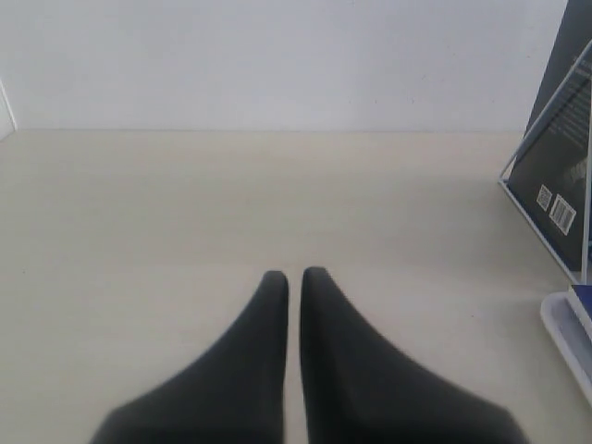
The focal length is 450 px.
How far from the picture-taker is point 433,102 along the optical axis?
662 millimetres

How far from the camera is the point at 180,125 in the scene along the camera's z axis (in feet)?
2.287

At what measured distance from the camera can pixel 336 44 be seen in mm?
624

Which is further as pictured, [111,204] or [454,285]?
[111,204]

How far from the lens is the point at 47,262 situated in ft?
1.442

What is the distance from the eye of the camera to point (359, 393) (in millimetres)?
62

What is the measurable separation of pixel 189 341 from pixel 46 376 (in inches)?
4.00

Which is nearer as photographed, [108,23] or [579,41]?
[579,41]

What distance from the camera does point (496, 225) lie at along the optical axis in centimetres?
48.4

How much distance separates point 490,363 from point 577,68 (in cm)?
26.8

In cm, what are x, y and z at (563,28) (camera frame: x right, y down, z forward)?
(25.9, -16.7, 44.3)

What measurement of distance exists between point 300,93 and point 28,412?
0.500 m

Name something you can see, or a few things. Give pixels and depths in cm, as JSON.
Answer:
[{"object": "rack", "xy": [546, 139], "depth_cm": 45.8}, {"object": "black back cover", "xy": [555, 185], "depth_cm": 43.8}, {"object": "tray", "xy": [566, 338], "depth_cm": 34.2}]

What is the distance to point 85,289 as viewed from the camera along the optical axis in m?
0.409

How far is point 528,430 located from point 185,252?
316mm

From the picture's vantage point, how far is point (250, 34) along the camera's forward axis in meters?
0.619

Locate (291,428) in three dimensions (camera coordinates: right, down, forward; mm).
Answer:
(-2, 147, 296)

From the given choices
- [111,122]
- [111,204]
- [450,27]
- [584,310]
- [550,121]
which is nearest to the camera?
[584,310]
